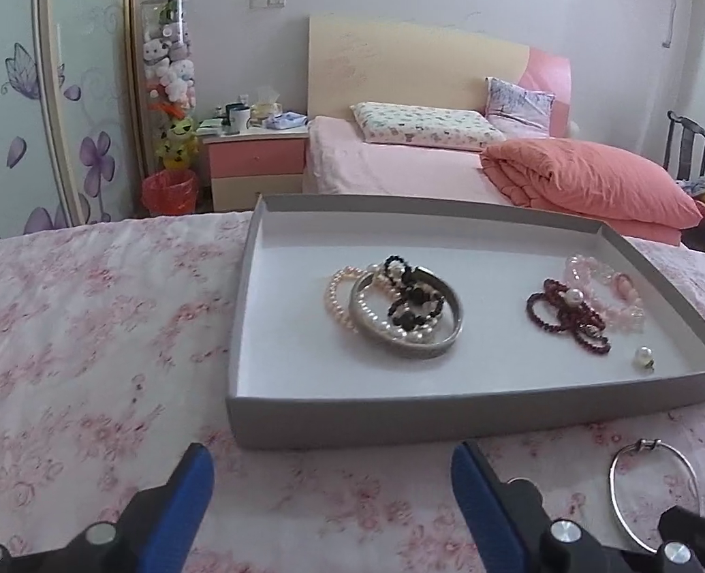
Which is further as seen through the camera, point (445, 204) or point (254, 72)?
point (254, 72)

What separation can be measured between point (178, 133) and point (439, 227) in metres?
1.819

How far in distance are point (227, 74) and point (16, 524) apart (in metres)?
2.171

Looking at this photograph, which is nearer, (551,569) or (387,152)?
(551,569)

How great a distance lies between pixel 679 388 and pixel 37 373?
38.1cm

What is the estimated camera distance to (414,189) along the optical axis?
1.305 meters

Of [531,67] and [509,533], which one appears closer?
[509,533]

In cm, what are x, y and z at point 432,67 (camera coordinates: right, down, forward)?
(41.5, -114.6, 193.4)

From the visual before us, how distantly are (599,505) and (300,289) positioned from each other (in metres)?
0.216

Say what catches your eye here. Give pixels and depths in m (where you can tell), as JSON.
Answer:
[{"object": "orange quilt", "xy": [588, 181], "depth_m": 1.075}, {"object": "nightstand", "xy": [257, 164], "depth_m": 1.817}, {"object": "thin silver bangle", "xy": [654, 494]}, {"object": "pearl earring", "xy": [644, 358], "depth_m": 0.230}, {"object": "pink bead bracelet", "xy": [608, 290]}, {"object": "grey tray", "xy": [472, 416], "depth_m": 0.170}]

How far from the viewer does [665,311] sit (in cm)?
27.7

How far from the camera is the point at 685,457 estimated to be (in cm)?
17.2

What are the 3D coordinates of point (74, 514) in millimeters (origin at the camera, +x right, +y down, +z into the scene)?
(-118, 92, 128)

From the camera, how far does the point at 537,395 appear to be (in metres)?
0.167

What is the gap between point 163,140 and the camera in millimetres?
1825

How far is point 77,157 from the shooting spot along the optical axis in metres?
1.257

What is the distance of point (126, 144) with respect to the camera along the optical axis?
1747 mm

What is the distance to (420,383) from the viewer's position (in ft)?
0.692
